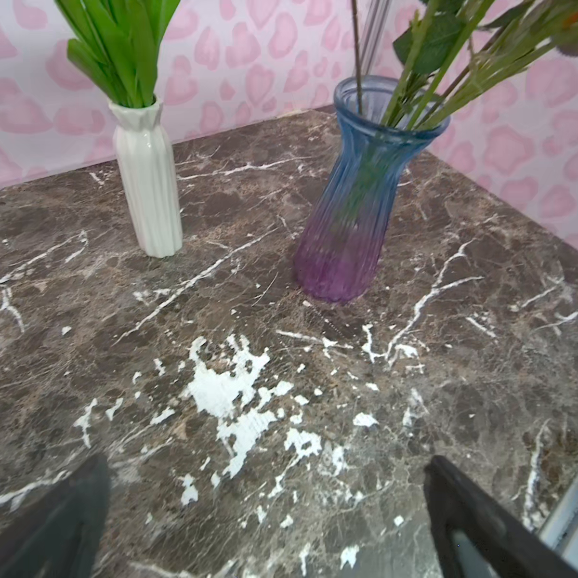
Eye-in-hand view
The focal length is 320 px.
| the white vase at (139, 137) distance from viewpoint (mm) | 322 |
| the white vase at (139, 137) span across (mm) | 58 |
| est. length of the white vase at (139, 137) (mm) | 175 |
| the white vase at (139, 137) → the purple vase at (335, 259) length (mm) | 238 |
